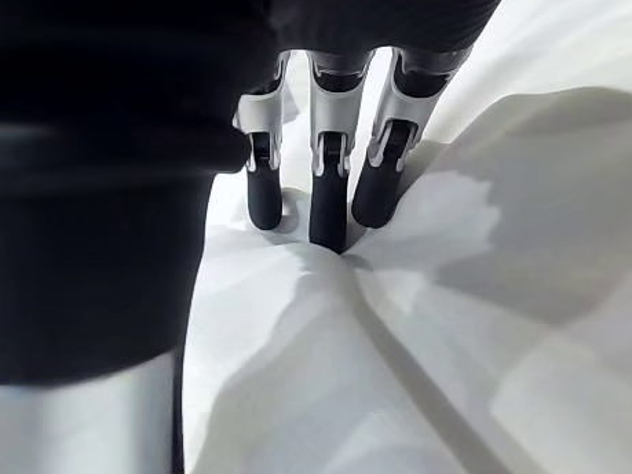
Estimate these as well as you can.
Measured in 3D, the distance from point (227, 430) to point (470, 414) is 55 mm.
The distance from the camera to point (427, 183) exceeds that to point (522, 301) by 39 mm.
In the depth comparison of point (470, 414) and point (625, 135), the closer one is point (470, 414).
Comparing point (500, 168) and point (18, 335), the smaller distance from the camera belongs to point (18, 335).
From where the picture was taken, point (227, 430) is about 98 mm away.
